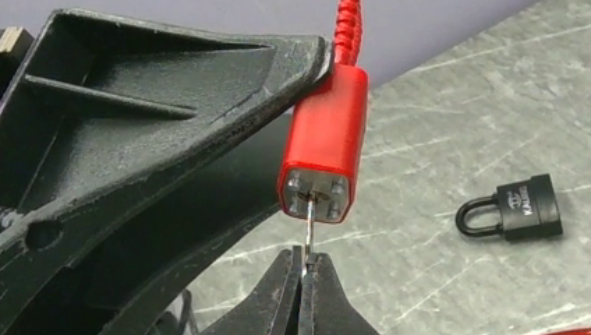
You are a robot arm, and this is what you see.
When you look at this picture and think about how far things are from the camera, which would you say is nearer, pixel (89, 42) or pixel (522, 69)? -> pixel (89, 42)
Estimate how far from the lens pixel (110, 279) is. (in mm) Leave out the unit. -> 181
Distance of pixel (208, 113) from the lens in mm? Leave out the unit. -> 155
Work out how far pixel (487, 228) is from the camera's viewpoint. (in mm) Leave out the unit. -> 522
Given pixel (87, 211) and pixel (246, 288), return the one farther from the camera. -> pixel (246, 288)
